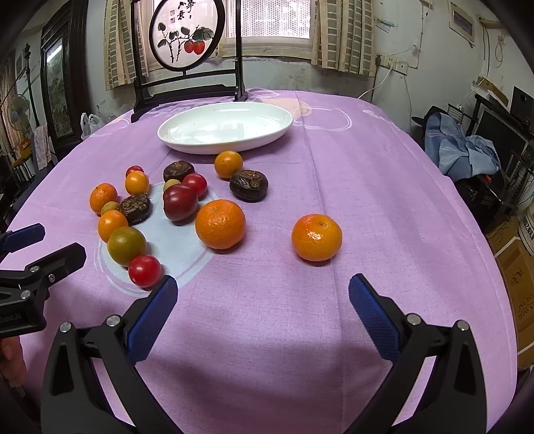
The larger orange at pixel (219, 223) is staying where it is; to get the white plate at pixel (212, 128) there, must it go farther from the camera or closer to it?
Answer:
closer
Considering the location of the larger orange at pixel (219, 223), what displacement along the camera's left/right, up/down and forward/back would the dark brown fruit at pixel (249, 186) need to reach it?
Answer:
0.021 m left, 0.039 m down, 0.052 m back
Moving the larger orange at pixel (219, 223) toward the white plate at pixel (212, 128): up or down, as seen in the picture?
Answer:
up
